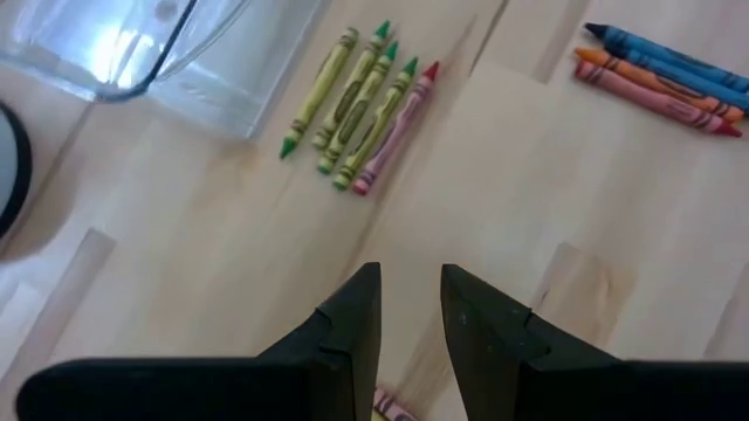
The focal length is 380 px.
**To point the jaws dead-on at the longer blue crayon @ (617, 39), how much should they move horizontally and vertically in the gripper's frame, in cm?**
12.6 centimeters right and 7.6 centimeters up

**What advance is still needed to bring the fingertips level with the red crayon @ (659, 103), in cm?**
roughly 12.0 centimeters

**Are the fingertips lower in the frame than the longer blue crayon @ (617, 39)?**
yes

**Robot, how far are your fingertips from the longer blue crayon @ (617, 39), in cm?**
roughly 20.3 centimeters

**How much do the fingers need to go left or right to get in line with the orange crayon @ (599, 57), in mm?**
116 millimeters right

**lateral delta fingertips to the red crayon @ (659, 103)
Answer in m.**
0.146 meters right

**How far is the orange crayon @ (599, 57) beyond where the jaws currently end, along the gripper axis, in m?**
roughly 0.136 meters

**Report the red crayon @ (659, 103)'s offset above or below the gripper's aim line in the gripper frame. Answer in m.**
0.042 meters up

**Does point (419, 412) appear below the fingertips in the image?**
yes

